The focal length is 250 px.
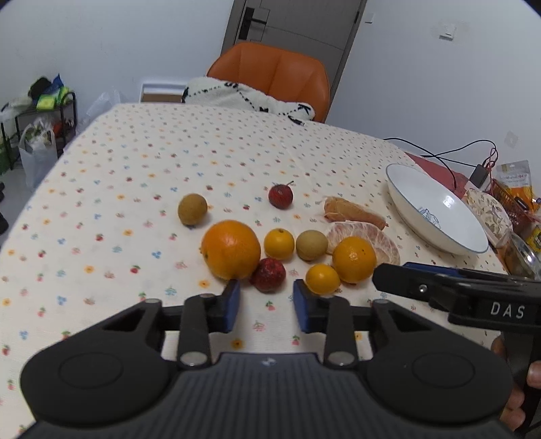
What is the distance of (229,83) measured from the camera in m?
0.78

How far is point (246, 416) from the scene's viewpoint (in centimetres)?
4.0

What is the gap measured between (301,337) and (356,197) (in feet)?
0.74

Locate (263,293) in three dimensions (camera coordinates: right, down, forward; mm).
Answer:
(-3, 50, 180)

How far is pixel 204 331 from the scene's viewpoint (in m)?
0.08

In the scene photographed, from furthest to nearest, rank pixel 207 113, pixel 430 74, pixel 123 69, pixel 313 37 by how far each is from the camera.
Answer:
pixel 313 37, pixel 123 69, pixel 430 74, pixel 207 113

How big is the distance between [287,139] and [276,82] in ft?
2.05

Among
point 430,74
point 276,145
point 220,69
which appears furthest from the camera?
point 430,74

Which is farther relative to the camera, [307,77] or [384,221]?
[307,77]

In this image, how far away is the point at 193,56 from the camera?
1.31m

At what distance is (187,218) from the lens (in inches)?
8.04

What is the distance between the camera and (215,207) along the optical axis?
0.24m

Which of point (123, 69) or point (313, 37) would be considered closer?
point (123, 69)

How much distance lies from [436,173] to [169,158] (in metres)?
0.68

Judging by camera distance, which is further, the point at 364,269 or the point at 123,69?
the point at 123,69

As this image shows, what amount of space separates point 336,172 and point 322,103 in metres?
0.60

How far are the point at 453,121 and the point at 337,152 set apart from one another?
2.840 feet

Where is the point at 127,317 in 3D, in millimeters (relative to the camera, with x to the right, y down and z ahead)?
(-51, 33, 76)

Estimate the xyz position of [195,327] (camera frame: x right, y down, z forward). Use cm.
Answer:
(-2.5, 3.5, 7.9)

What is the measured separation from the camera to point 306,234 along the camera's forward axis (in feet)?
0.69

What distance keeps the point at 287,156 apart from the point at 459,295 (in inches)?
12.31

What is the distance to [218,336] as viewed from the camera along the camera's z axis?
0.482 feet

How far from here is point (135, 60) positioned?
3.933 feet
